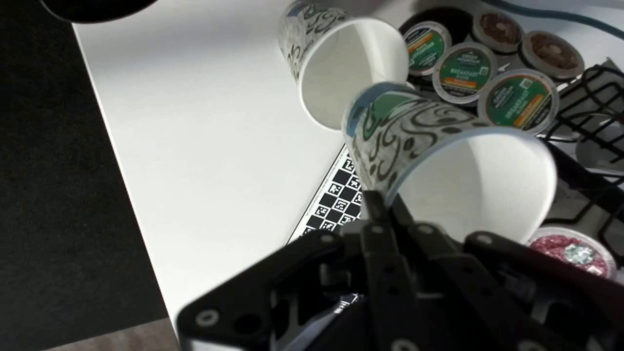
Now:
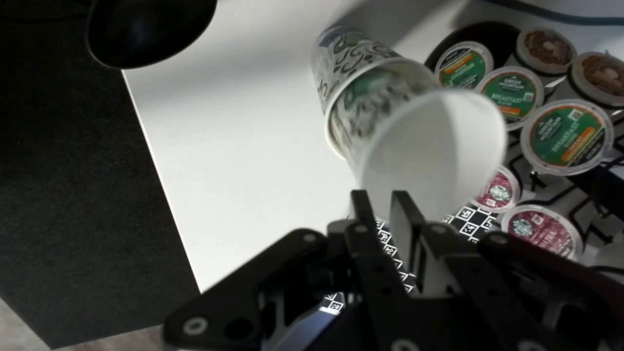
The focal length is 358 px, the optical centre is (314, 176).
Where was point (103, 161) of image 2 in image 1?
[46, 155]
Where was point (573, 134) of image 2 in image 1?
[524, 101]
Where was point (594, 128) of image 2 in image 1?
[542, 95]
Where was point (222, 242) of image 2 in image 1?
[182, 226]
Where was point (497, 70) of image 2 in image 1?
[456, 46]
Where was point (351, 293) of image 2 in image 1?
on the gripper
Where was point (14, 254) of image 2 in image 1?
out of view
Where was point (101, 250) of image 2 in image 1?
[43, 253]
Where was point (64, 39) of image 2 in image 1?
[2, 21]
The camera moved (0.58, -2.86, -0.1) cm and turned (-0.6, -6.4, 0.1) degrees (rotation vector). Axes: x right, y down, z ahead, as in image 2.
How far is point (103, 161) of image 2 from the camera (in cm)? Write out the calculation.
Same point in image 1: (46, 155)
Lens distortion: small
With the camera's turn undone = (46, 155) rotated by (0.6, 6.4, -0.1) degrees = (104, 153)
Shift in y = 153 − 161 = -8 px, too small to triangulate
Depth ≈ 135.5 cm
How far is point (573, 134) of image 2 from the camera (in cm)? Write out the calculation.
Same point in image 1: (524, 101)
Lens distortion: small
With the camera's turn undone = (524, 101) rotated by (0.6, 6.4, -0.1) degrees = (582, 91)
Shift in y = 91 − 134 = -43 px
Pixels from centre = 91 − 176 = -85 px
Depth = (focal length × move down − pixels from centre × move ahead) / shift = (358 × (-2.86) − (-85) × (-0.1)) / (-43) = (-1023.88 − 8.5) / (-43) = -1032.38 / (-43) = 24.0 cm
